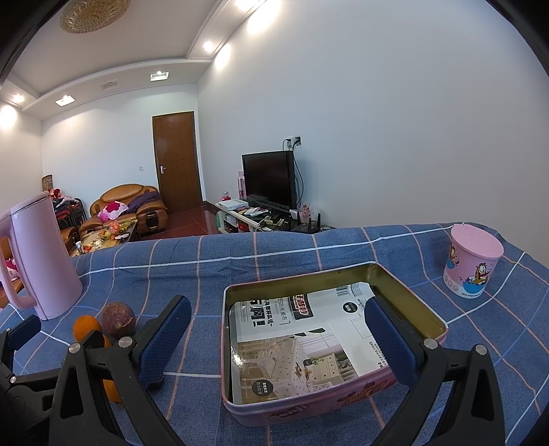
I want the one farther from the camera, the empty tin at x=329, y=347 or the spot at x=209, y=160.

the spot at x=209, y=160

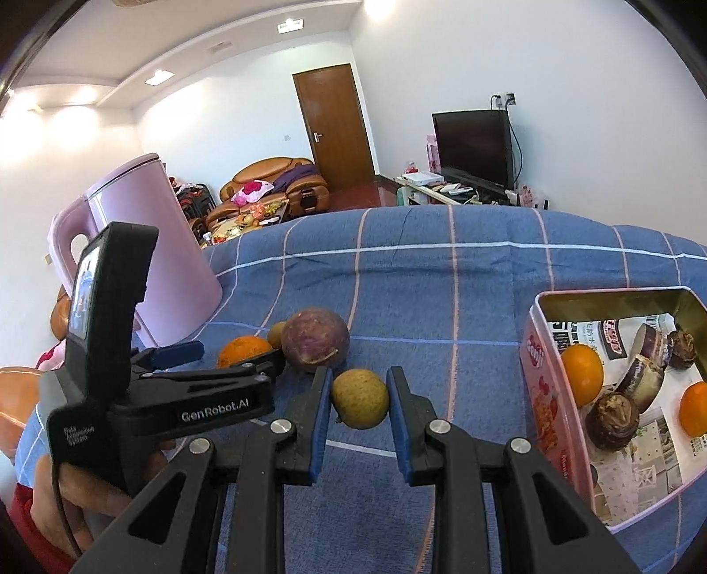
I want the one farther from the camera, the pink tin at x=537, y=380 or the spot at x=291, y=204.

the spot at x=291, y=204

